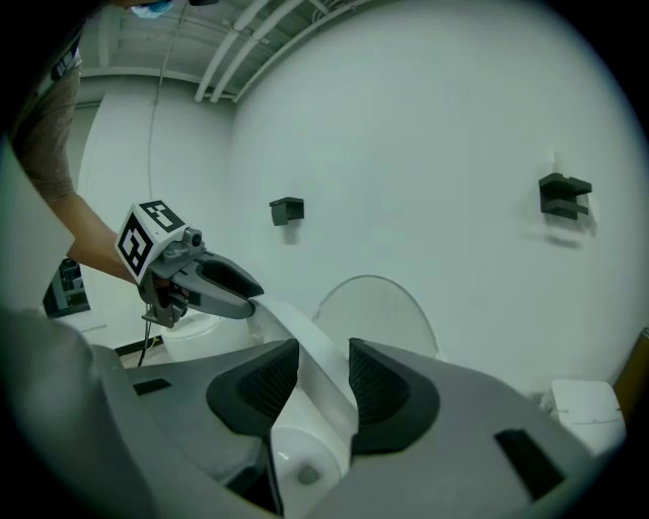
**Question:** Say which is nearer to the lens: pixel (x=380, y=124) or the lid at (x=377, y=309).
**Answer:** The lid at (x=377, y=309) is the nearer one.

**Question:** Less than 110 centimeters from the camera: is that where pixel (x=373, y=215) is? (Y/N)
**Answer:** Y

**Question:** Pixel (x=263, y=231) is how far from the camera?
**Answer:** That's 107.0 centimeters.

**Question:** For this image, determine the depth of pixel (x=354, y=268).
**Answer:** It's roughly 65.5 centimeters from the lens.

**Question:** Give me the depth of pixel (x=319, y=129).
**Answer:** About 63.7 centimeters from the camera.

